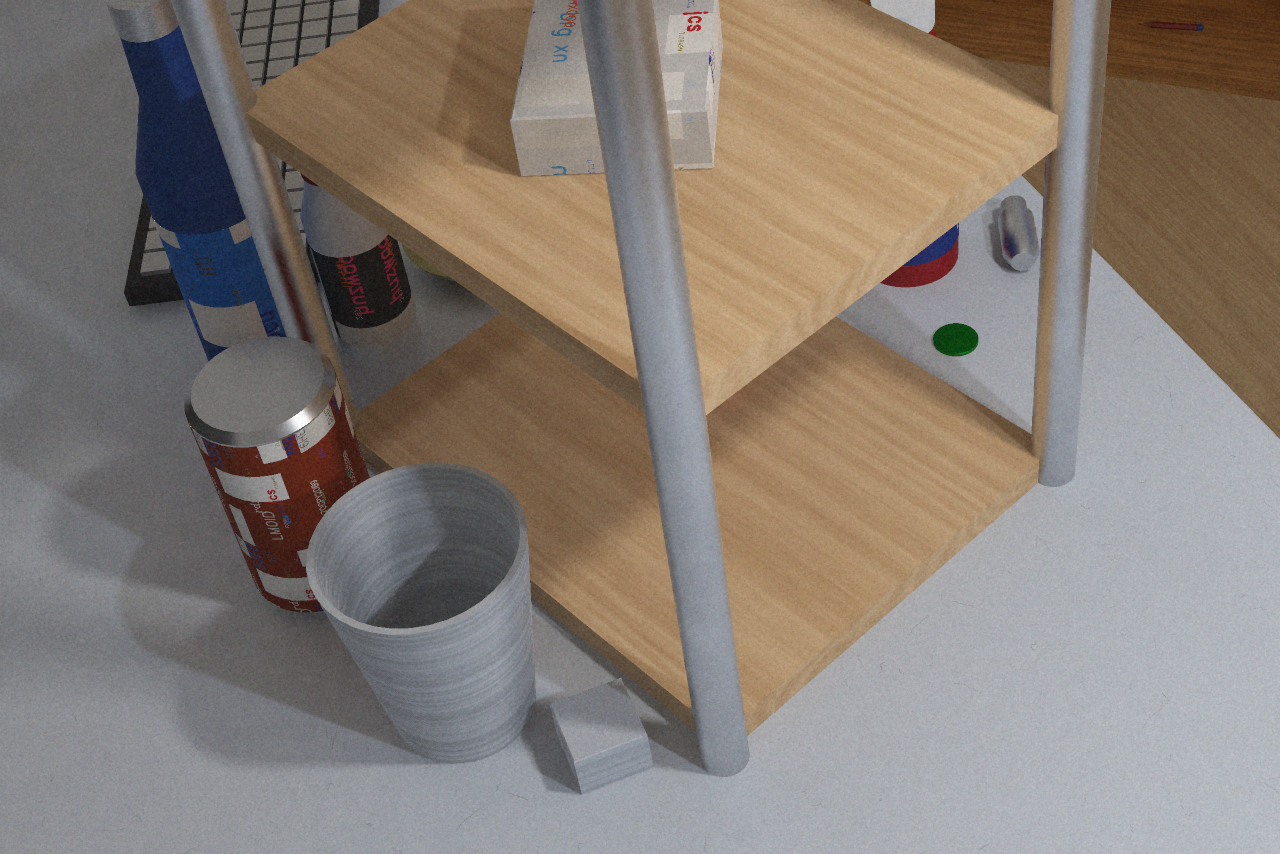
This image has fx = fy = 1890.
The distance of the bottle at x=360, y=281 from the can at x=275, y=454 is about 17.2 centimetres.
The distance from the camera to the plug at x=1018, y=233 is 97.4 centimetres.
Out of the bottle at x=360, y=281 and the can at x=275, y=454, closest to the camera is the can.
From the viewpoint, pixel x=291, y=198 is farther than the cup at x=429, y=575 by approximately 24.9 centimetres.
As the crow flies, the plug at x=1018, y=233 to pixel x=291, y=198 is 40.5 centimetres.
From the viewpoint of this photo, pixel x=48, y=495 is 95.0 centimetres away.
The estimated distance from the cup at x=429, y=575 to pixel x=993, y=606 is 24.9 centimetres.
